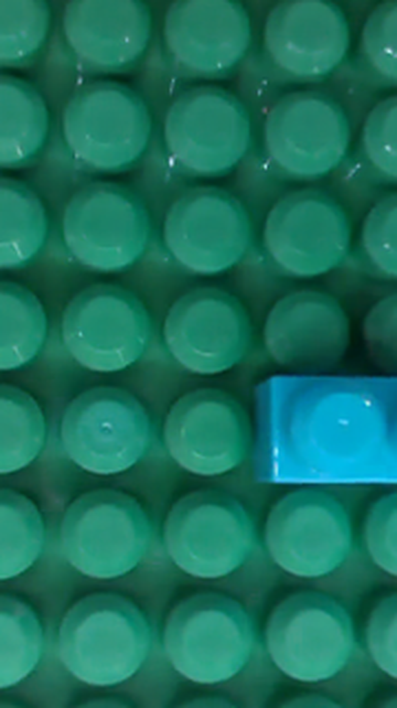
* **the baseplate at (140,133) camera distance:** 31 cm
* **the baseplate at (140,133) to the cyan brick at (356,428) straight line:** 12 cm
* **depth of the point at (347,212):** 32 cm
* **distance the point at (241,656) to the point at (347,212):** 14 cm
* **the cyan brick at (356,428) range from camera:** 28 cm
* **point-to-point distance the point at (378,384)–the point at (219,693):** 11 cm
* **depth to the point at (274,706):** 31 cm
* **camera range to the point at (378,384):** 28 cm
